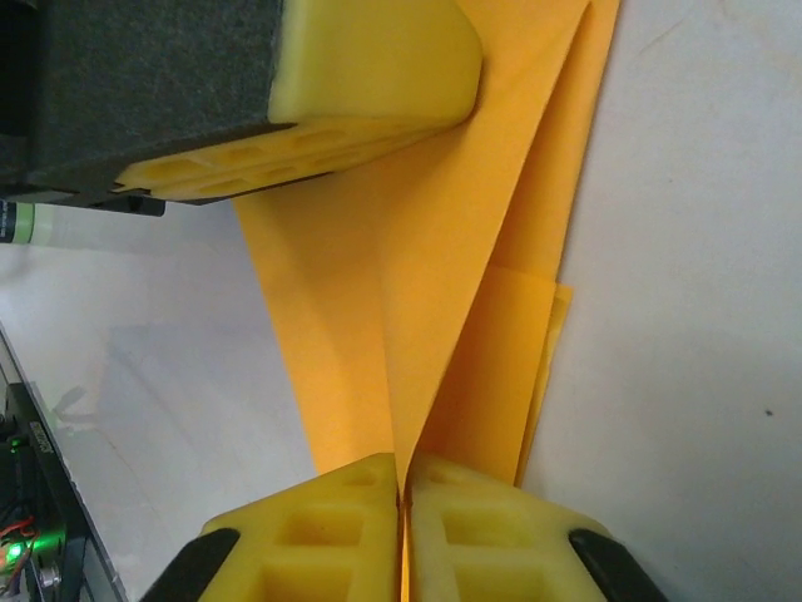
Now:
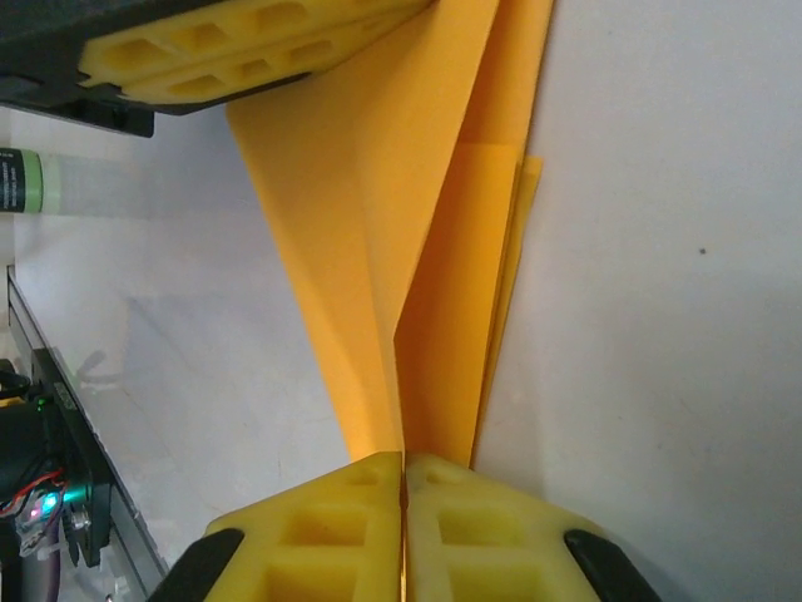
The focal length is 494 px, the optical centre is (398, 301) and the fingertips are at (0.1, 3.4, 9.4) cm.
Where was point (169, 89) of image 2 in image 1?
[199, 189]
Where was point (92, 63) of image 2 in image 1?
[129, 176]
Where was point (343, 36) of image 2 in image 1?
[370, 149]
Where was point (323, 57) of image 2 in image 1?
[345, 161]
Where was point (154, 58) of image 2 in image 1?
[189, 170]
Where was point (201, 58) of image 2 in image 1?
[233, 168]
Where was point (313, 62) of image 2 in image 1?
[335, 165]
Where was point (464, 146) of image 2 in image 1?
[495, 269]
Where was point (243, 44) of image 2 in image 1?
[276, 157]
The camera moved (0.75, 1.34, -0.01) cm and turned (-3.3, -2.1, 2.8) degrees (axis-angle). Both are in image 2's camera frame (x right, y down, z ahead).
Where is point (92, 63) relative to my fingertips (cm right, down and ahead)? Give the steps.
In image 1: (129, 176)
Lens distortion: small
Corrected for the turn = (129, 176) rotated by (3.3, 2.1, -2.8) degrees = (142, 161)
Parallax in y = 161 − 63 = 98 px
Pixels from centre = 161 − 301 = -140 px
Depth = (focal length × move down − pixels from centre × move ahead) ÷ parallax = (494 × 1.34 − (-140) × (-0.01)) ÷ 98 = (661.96 − 1.4) ÷ 98 = 660.56 ÷ 98 = 6.7 cm
Right of the camera = (x − centre x) × depth ÷ focal length = (92 − 398) × 6.7 ÷ 494 = -4.2 cm
Down from the camera = (y − centre y) × depth ÷ focal length = (63 − 301) × 6.7 ÷ 494 = -3.2 cm
From the fingertips = (right, down, depth) − fingertips = (-4.2, -3.2, 6.7) − (0.1, 3.4, 9.4) = (-4.3, -6.6, -2.7) cm
Between the fingers? no
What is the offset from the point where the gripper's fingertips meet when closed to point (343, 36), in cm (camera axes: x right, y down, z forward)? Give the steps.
In image 1: (370, 149)
Lens distortion: small
Corrected for the turn = (370, 149) rotated by (3.3, 2.1, -2.8) degrees = (380, 119)
Parallax in y = 119 − 36 = 83 px
Pixels from centre = 119 − 301 = -182 px
Depth = (focal length × move down − pixels from centre × move ahead) ÷ parallax = (494 × 1.34 − (-182) × (-0.01)) ÷ 83 = (661.96 − 1.82) ÷ 83 = 660.14 ÷ 83 = 8.0 cm
Right of the camera = (x − centre x) × depth ÷ focal length = (343 − 398) × 8.0 ÷ 494 = -0.9 cm
Down from the camera = (y − centre y) × depth ÷ focal length = (36 − 301) × 8.0 ÷ 494 = -4.3 cm
From the fingertips = (right, down, depth) − fingertips = (-0.9, -4.3, 8.0) − (0.1, 3.4, 9.4) = (-1.0, -7.7, -1.4) cm
Between the fingers? no
